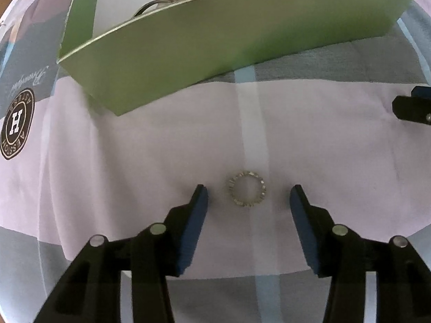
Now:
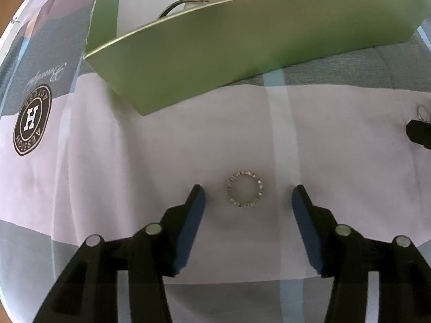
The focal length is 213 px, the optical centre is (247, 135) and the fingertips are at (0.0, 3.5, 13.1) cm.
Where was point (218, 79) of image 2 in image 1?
[188, 77]
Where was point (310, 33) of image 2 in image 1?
[282, 28]
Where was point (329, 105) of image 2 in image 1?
[300, 99]
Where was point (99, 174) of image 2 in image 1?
[77, 175]
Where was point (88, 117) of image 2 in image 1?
[66, 119]
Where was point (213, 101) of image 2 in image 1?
[183, 100]
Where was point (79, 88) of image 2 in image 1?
[58, 91]
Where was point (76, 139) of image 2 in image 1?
[55, 142]
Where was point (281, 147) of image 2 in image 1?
[251, 143]
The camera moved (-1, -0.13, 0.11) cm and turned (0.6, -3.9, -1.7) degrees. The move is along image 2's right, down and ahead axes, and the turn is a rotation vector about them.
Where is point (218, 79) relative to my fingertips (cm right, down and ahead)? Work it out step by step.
Same point in image 1: (188, 77)
Lens distortion: too large to triangulate
Estimated depth ≈ 13.6 cm
Right of the camera = (x - centre x) · depth / focal length = (218 - 247) · 13.6 / 213 = -1.9 cm
Down from the camera = (y - centre y) · depth / focal length = (79 - 135) · 13.6 / 213 = -3.6 cm
From the fingertips = (right, down, depth) - fingertips = (-1.9, -3.6, 13.6) - (0.0, 3.5, 13.1) = (-1.9, -7.1, 0.5) cm
If I closed now, would that point be between the fingertips? no
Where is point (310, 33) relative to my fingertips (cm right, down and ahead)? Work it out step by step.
Same point in image 1: (282, 28)
Lens distortion: too large to triangulate
Estimated depth ≈ 12.1 cm
Right of the camera ≈ 4.1 cm
Down from the camera ≈ -6.6 cm
From the fingertips = (right, down, depth) - fingertips = (4.1, -6.6, 12.1) - (0.0, 3.5, 13.1) = (4.1, -10.1, -1.0) cm
If I closed now, would that point be between the fingertips? no
